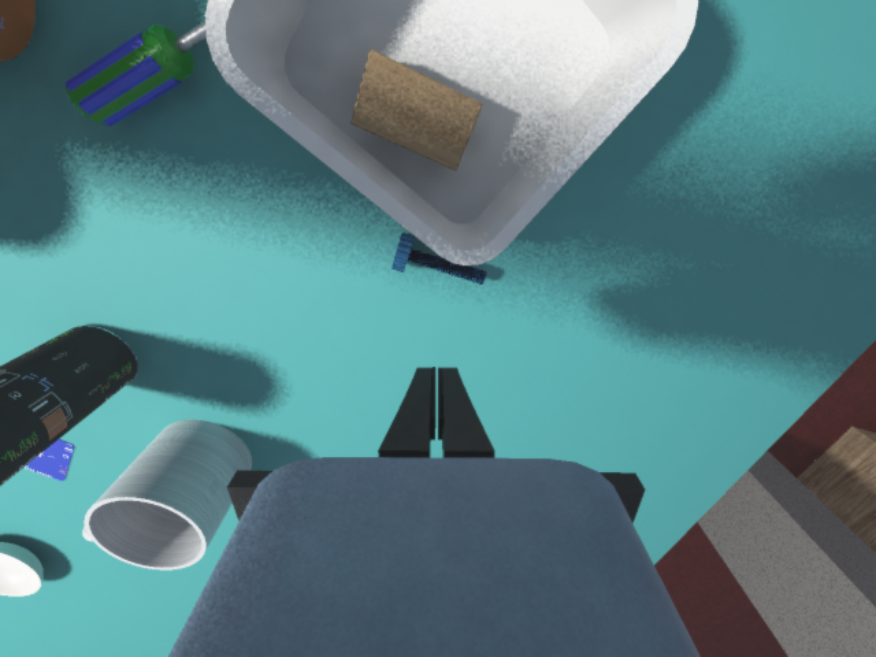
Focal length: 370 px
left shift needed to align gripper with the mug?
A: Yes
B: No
A
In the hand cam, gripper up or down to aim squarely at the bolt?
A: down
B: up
B
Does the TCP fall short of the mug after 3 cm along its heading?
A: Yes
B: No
A
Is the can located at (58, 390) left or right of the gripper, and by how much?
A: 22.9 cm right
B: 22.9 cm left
B
